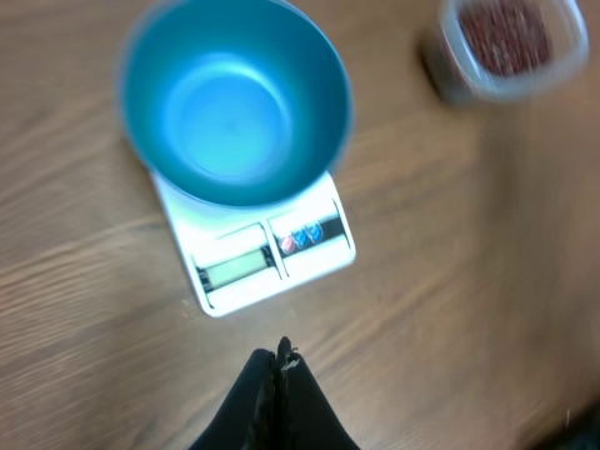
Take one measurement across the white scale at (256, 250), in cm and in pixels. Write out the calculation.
Real span ≈ 15.2 cm
Opposite edges: (179, 248), (335, 191)
Apparent span = √((335 - 179)² + (248 - 191)²) = 166 px
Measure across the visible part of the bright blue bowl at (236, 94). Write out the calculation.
Real span ≈ 16.7 cm
Opposite edges: (121, 103), (351, 103)
Apparent span = 351 - 121 = 230 px
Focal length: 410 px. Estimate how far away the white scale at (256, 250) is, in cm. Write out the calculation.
Depth = focal length × real span / apparent span = 410 × 15.2 / 166 = 37.5 cm
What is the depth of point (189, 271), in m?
0.347
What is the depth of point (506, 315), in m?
0.439
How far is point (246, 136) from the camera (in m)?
0.355
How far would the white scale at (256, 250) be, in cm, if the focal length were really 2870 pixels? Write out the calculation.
Depth = focal length × real span / apparent span = 2870 × 15.2 / 166 = 262.8 cm
